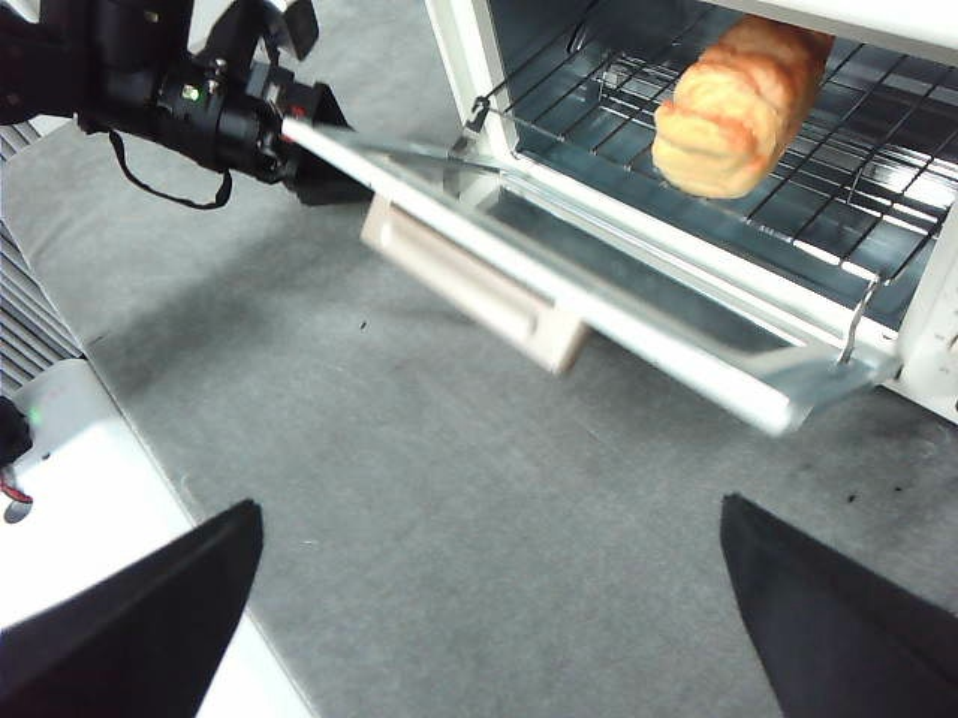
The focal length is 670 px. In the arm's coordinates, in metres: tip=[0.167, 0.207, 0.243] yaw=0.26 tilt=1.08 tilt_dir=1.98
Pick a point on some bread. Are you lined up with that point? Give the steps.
Bread: pixel (732, 106)
Going straight down, the gripper lands: below the image
Gap right in the image: about 0.090 m
Gap up in the image: about 0.225 m
Image right, in the arm's axes = (cos(yaw), sin(yaw)) = (cos(0.26), sin(0.26)) = (0.966, 0.257)
Image up, in the arm's axes = (-sin(yaw), cos(yaw)) = (-0.257, 0.966)
Move = gap right * image right + gap up * image up = 0.090 * (0.966, 0.257) + 0.225 * (-0.257, 0.966) = (0.029, 0.240) m
Goal = tip + move = (0.167, 0.207) + (0.029, 0.240) = (0.196, 0.447) m
Length of the move = sqrt(0.029^2 + 0.240^2) = 0.242 m
Lined up (within 0.02 m)? 0.242 >= 0.02, so no
